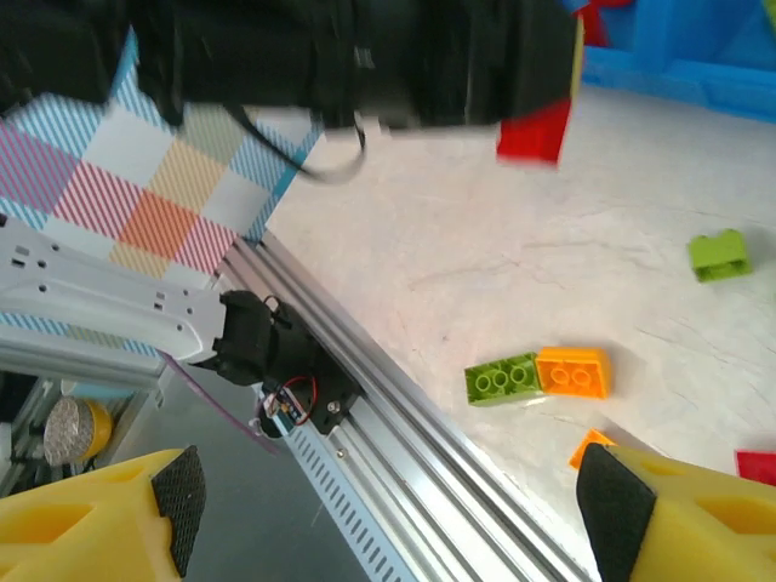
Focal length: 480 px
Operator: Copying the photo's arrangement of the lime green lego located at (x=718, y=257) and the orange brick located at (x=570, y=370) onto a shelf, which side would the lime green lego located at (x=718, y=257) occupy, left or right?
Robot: right
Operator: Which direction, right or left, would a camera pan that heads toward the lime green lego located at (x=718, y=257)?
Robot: right
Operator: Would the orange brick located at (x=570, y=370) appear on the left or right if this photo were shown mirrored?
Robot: left
